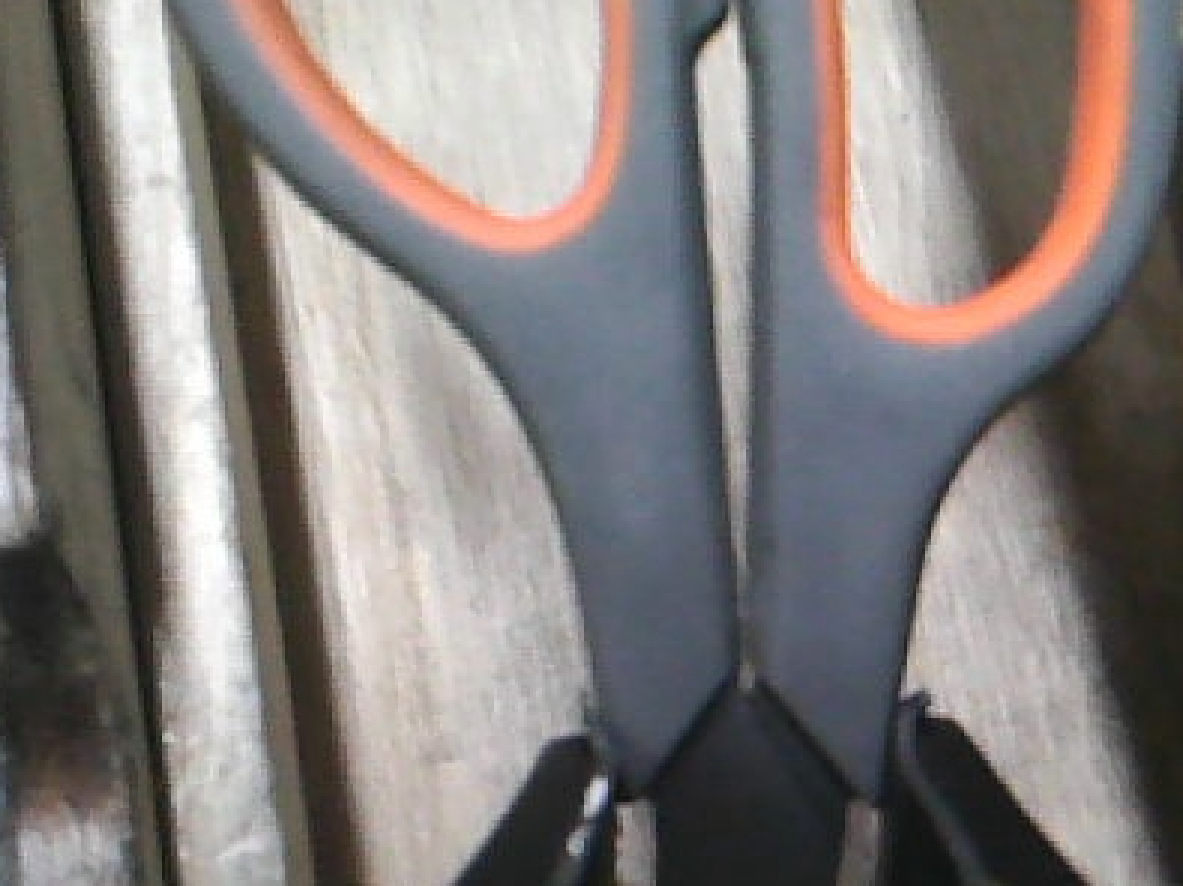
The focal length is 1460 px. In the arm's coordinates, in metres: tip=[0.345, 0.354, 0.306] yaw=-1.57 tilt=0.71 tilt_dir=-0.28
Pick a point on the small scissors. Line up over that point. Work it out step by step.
Small scissors: at (687, 354)
Going straight down, the gripper lands at: (750, 840)
Error right in the image ≈ -0.011 m
Error up in the image ≈ 0.029 m
Image right, in the arm's axes = (cos(yaw), sin(yaw)) = (cos(-1.57), sin(-1.57)) = (0.001, -1.000)
Image up, in the arm's axes = (-sin(yaw), cos(yaw)) = (1.000, 0.001)
Move = error right × image right + error up × image up = -0.011 × (0.001, -1.000) + 0.029 × (1.000, 0.001) = (0.029, 0.011) m
New position = tip + move = (0.345, 0.354) + (0.029, 0.011) = (0.374, 0.365) m
Length of the move = √(0.029² + 0.011²) = 0.031 m
Lined up already (within 0.02 m)? 0.031 ≥ 0.02, so no
